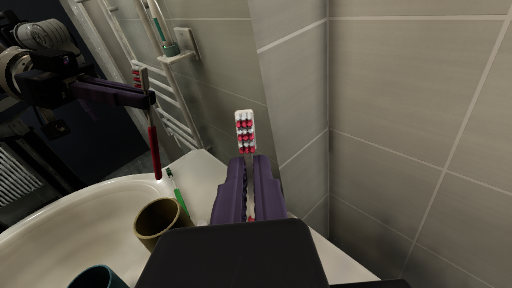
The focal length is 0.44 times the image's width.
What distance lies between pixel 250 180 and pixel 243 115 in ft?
0.163

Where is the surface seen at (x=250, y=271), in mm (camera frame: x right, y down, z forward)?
(-1, 20, 37)

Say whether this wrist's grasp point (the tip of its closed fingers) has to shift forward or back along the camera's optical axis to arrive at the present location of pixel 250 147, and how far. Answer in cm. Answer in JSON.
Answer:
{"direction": "back", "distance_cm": 1.8}

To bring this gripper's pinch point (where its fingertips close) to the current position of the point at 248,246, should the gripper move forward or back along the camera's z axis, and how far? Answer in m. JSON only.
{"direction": "back", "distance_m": 0.126}

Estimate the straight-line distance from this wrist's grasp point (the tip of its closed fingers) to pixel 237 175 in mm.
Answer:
32

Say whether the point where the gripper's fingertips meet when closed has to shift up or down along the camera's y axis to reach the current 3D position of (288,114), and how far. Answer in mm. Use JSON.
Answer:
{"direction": "up", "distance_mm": 63}

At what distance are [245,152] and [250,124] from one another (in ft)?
0.061

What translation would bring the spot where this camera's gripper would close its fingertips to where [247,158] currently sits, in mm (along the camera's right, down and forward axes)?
(-1, -6, -10)

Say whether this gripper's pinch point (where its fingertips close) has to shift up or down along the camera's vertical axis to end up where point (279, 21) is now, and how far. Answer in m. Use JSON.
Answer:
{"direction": "up", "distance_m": 0.168}

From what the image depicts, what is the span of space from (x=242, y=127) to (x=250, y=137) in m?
0.012

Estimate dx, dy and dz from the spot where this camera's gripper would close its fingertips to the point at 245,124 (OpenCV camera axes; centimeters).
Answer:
(-0.2, -2.8, -2.8)

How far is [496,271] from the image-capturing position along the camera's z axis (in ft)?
1.177

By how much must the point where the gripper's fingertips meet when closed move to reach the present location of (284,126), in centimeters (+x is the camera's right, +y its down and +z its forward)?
(5.0, -4.4, 20.2)

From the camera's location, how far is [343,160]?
483 millimetres

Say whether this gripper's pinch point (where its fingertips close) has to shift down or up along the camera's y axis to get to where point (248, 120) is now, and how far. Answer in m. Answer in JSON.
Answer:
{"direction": "up", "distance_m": 0.031}

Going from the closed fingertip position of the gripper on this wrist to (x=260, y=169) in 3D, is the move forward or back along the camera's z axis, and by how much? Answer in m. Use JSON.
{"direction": "back", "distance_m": 0.026}

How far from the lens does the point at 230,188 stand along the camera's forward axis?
0.123m

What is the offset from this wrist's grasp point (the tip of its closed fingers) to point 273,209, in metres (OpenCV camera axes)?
(0.012, 0.013, -0.065)

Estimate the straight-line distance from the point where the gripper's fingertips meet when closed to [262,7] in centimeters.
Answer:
19.7

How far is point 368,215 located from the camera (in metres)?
0.517
